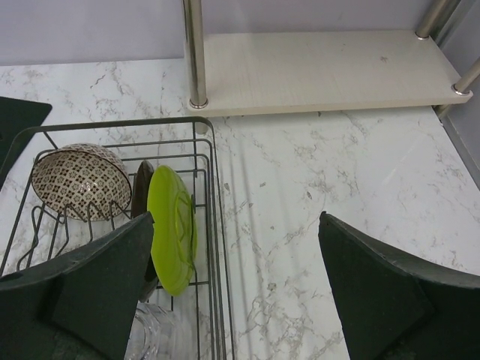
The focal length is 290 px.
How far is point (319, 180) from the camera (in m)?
0.47
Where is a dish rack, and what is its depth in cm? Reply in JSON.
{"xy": [42, 234], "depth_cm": 41.7}
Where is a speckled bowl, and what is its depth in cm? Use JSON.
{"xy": [79, 178], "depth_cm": 40.2}
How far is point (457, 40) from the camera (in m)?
0.56
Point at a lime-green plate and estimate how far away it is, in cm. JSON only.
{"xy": [169, 202], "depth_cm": 30.9}
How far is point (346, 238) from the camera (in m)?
0.11
